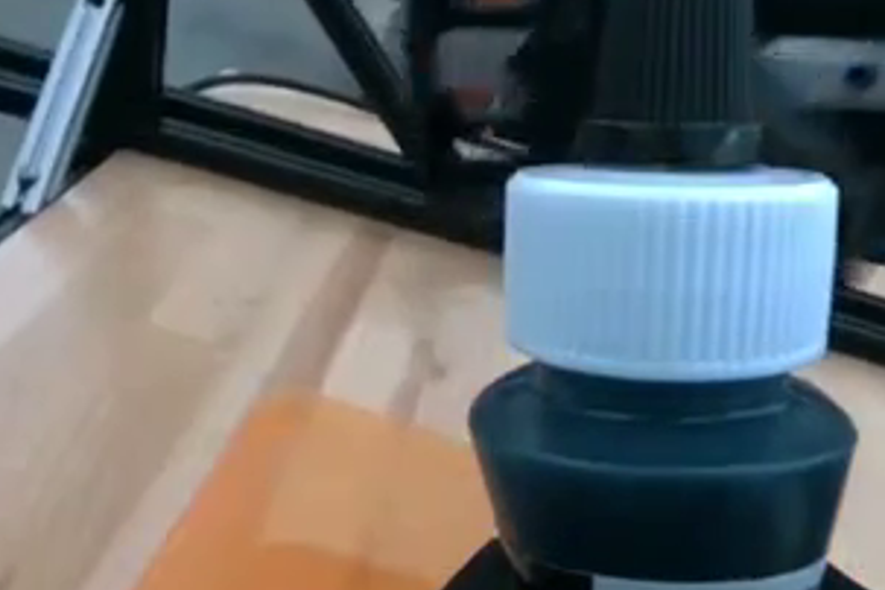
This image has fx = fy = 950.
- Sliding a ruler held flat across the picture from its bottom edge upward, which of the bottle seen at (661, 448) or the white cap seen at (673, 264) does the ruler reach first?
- The bottle.
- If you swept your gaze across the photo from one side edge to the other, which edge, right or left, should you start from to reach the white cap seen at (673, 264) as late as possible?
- Left.
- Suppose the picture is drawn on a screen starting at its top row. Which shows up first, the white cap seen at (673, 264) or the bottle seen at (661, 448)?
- The white cap.
